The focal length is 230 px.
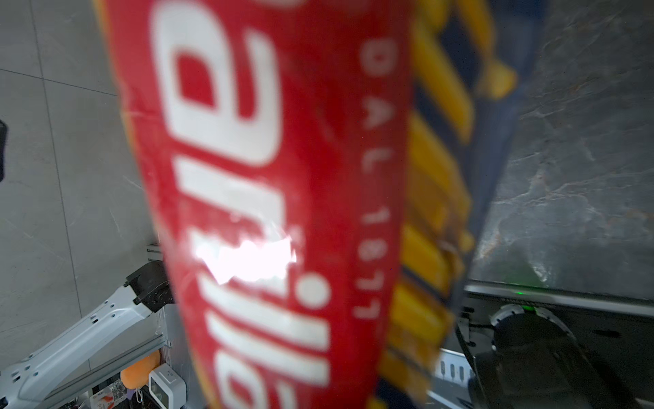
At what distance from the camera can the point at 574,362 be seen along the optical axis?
146mm

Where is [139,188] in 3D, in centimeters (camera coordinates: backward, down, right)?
(-73.8, -4.7, -56.0)

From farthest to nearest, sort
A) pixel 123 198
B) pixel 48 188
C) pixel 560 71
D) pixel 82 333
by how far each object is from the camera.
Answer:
1. pixel 123 198
2. pixel 48 188
3. pixel 82 333
4. pixel 560 71

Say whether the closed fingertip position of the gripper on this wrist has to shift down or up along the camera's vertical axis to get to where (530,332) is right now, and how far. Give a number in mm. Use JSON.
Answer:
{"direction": "down", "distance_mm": 59}

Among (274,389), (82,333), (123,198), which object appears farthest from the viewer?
(123,198)

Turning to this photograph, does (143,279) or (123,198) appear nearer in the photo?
(143,279)

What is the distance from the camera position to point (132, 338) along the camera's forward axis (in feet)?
2.295

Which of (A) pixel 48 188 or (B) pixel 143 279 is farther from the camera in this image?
(A) pixel 48 188

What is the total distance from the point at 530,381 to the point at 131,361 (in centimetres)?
91.8

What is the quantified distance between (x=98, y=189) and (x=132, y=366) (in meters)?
0.509

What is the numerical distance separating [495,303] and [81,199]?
92.5 cm

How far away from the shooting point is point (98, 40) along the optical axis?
664mm

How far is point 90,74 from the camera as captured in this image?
64.8cm

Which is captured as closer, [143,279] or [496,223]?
[496,223]

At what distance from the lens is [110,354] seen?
0.656 m

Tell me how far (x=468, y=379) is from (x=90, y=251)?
893mm

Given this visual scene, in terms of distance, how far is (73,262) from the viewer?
608mm

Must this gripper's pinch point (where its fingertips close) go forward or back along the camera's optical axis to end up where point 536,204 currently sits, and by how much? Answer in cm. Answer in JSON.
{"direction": "forward", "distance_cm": 14.4}

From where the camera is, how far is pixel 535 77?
0.751 ft

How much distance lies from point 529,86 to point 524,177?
8.6cm

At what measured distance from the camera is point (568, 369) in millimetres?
146

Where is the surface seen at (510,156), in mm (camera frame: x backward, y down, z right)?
(-246, -48, 212)

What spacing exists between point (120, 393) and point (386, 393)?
118.0cm

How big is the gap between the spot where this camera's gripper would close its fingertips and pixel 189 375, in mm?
803

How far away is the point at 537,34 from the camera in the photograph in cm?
22.5

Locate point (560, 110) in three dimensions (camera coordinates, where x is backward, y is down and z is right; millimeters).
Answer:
(-223, -85, 240)

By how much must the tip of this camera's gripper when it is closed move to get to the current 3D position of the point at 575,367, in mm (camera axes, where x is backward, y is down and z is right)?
(-50, 45, 166)
